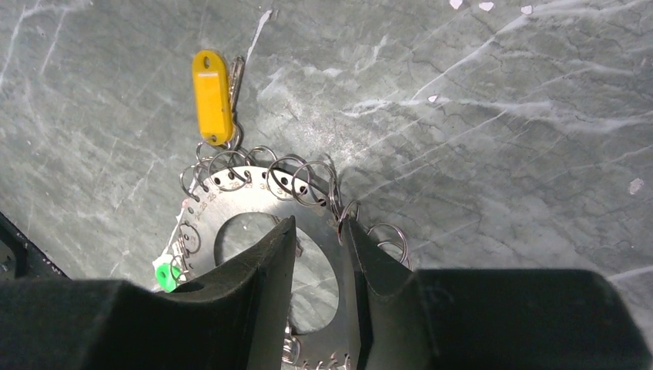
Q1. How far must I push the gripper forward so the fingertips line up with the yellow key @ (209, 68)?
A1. 72 mm

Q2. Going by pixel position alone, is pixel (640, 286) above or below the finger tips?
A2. below

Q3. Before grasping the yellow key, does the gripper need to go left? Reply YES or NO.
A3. YES

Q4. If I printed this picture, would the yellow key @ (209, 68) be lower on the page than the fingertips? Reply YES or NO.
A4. NO

